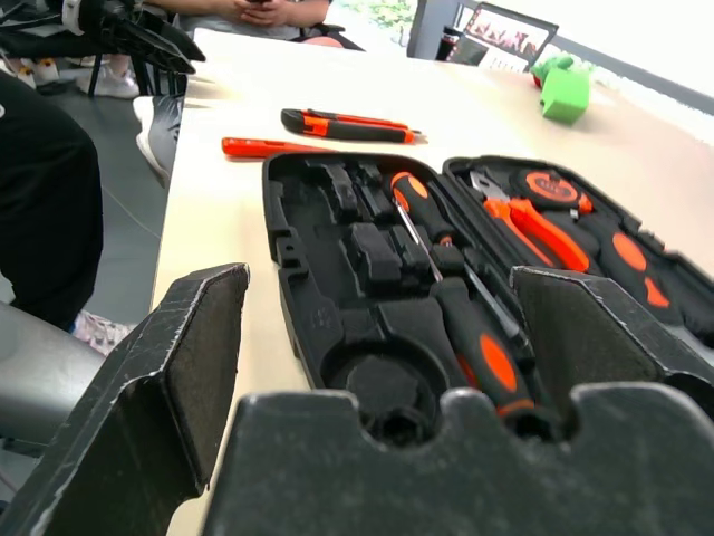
please estimate depth for the point at 639,292
(Unit: m) Use a full sentence.

The camera depth at the point at 639,292 is 0.282 meters.

please estimate depth for the point at 618,290
(Unit: m) Use a full sentence.

The camera depth at the point at 618,290 is 0.072 meters.

please estimate depth for the point at 433,332
(Unit: m) Use a full sentence.

The camera depth at the point at 433,332 is 0.232 meters.

please estimate depth for the point at 219,326
(Unit: m) Use a full sentence.

The camera depth at the point at 219,326 is 0.080 meters.

please estimate depth for the point at 472,264
(Unit: m) Use a full sentence.

The camera depth at the point at 472,264 is 0.283 meters.

please estimate depth for the point at 215,420
(Unit: m) Use a full sentence.

The camera depth at the point at 215,420 is 0.075 meters.

what's the real distance the point at 433,332 to the point at 444,338
(Unit: m) Use a full sentence.

The estimated distance from the point at 444,338 to the point at 433,332 is 0.007 meters.

